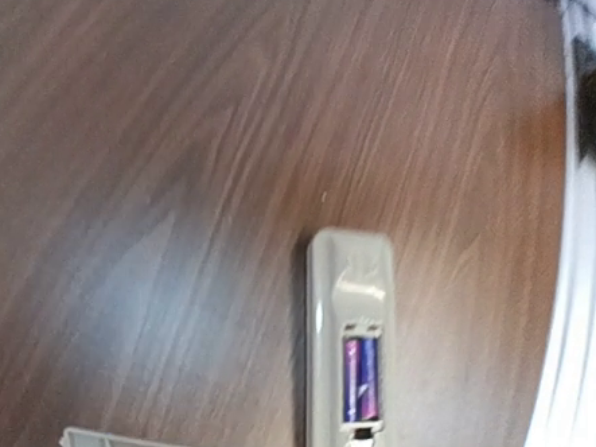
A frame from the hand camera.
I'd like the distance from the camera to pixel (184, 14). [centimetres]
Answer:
30.2
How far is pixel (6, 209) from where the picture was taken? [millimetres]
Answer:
220
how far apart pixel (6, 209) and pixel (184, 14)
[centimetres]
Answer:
18.5
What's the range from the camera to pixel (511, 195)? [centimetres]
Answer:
32.5
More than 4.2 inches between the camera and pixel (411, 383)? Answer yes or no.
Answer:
yes
